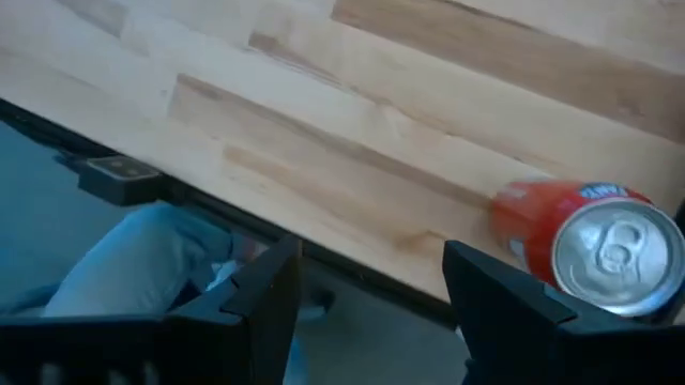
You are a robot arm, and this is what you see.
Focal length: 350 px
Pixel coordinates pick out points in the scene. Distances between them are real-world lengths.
Straight-line distance, the point at (633, 135) to the point at (378, 229): 0.20 metres.
Of the point at (591, 198) and the point at (90, 72), the more remote from the camera is the point at (90, 72).
The distance from the camera to the point at (346, 80) is 0.29 metres.
The point at (593, 99) lies at roughly 0.26 metres from the camera.
From the point at (596, 249) to the point at (593, 99) it is 0.16 metres.
